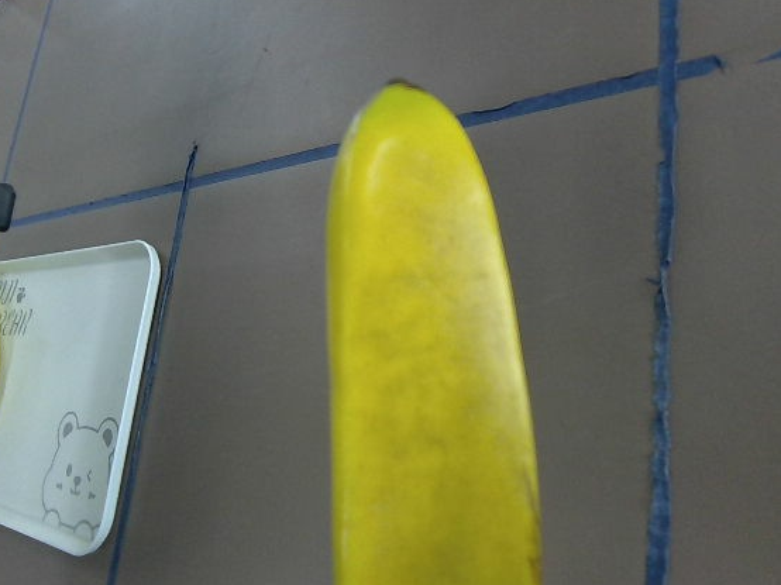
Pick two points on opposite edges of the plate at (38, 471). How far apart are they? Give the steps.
Real span ≈ 27.2 cm
Edges: (12, 528), (68, 251)
Span in pixels = √((68 − 12)² + (528 − 251)²) = 283 px
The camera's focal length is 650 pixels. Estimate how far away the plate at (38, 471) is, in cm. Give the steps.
Depth = focal length × real span ÷ span in pixels = 650 × 27.2 ÷ 283 = 62.5 cm
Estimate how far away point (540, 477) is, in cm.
32.4
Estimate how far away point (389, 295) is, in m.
0.116
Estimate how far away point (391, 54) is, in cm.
46.1
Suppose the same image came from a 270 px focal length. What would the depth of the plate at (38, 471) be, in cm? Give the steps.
Depth = focal length × real span ÷ span in pixels = 270 × 27.2 ÷ 283 = 26.0 cm
